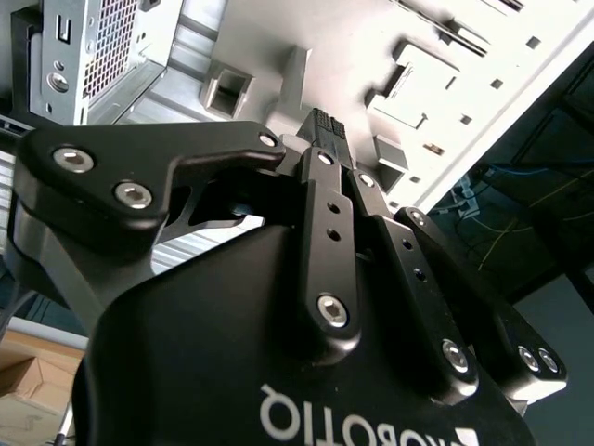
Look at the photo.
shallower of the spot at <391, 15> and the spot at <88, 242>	the spot at <88, 242>
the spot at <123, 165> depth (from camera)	7.9 cm
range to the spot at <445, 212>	143.9 cm
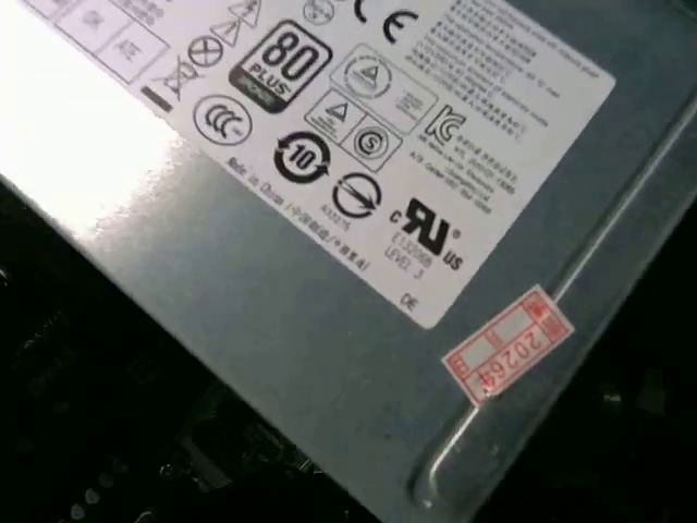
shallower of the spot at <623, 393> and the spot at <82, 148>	the spot at <82, 148>
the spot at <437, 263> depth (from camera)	5.3 cm
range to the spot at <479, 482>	4.8 cm
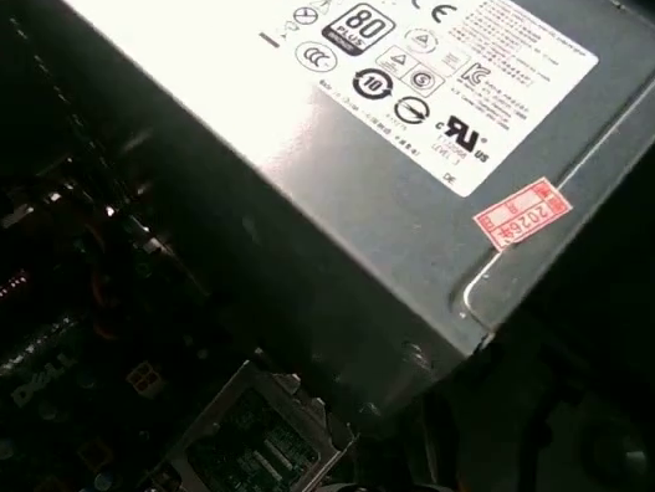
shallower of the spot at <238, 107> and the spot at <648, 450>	the spot at <238, 107>
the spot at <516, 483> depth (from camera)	19.3 cm
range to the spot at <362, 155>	7.8 cm
